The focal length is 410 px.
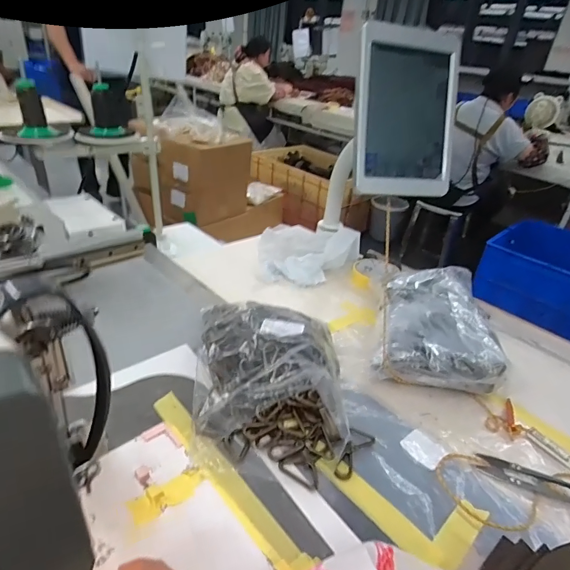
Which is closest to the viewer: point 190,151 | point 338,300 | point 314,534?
point 314,534

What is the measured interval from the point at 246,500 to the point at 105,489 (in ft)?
0.395

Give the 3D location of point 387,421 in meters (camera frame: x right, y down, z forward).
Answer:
(0.114, 0.153, 0.450)

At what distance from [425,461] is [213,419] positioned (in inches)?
8.64

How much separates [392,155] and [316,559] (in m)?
0.476

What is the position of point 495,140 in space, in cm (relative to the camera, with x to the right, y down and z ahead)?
(113.5, -77.6, 219.2)

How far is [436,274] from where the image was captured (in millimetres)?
589

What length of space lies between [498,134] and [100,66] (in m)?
2.039

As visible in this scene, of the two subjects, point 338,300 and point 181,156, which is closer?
point 338,300

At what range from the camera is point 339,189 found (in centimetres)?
75.9

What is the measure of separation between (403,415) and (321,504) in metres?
0.162

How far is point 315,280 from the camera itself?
71.3 centimetres

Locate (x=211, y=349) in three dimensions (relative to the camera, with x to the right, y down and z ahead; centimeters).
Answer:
(-8.7, 7.6, 47.5)

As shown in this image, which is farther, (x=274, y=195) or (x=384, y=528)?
(x=274, y=195)

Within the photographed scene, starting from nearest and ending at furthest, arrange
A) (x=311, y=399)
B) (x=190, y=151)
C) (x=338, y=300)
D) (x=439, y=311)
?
(x=311, y=399), (x=439, y=311), (x=338, y=300), (x=190, y=151)

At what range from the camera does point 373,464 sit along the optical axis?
0.397 meters

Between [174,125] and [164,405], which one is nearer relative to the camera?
[164,405]

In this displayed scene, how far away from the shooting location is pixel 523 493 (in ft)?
1.300

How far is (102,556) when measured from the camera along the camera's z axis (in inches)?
12.01

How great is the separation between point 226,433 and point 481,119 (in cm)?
229.3

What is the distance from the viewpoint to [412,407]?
1.584 feet

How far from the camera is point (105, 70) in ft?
2.734

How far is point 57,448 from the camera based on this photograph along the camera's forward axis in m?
0.132
